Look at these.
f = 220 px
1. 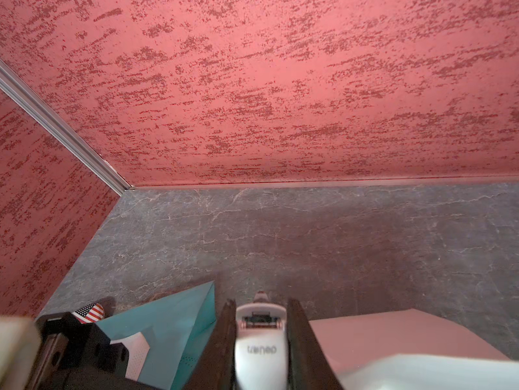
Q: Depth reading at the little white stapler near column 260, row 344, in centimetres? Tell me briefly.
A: 6.9 centimetres from the camera.
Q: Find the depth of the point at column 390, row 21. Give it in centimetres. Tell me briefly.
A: Estimated at 27.4 centimetres.
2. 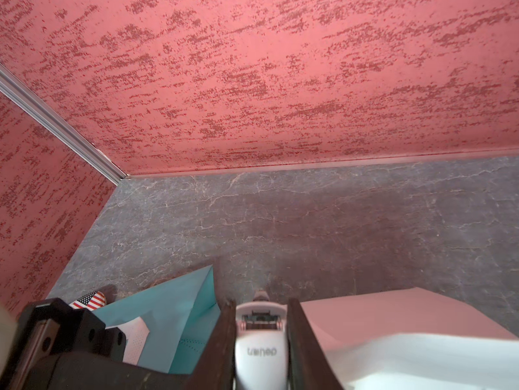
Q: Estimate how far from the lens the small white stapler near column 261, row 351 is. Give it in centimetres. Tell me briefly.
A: Approximately 6.7 centimetres.
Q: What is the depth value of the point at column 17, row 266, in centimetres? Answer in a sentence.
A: It's 51.7 centimetres away.
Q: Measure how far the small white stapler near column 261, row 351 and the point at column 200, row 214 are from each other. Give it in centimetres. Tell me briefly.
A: Around 47.6 centimetres, point to point.
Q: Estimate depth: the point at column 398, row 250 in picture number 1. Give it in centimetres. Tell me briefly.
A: Around 37.4 centimetres.
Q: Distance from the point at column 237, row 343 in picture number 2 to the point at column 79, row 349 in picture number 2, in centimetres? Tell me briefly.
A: About 11.8 centimetres, straight-line.
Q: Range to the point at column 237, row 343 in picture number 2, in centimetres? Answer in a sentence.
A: The point at column 237, row 343 in picture number 2 sits about 7.0 centimetres away.
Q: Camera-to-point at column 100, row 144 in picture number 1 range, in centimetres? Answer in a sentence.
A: It's about 61.6 centimetres away.
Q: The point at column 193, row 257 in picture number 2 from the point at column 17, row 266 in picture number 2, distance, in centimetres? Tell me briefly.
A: Roughly 44.4 centimetres in a straight line.
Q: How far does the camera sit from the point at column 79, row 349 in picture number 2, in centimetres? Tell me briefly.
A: About 12.5 centimetres.
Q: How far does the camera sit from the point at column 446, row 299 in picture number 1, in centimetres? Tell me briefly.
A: 31.8 centimetres or so.
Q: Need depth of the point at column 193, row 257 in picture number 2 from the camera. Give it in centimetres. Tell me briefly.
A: Roughly 46.2 centimetres from the viewpoint.
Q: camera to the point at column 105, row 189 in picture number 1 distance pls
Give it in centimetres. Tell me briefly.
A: 70.8 centimetres.
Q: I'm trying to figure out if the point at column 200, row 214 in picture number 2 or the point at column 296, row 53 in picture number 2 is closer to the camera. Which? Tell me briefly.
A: Closer: the point at column 296, row 53 in picture number 2
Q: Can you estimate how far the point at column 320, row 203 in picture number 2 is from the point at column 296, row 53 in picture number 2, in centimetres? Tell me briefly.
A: Somewhere around 25.1 centimetres.
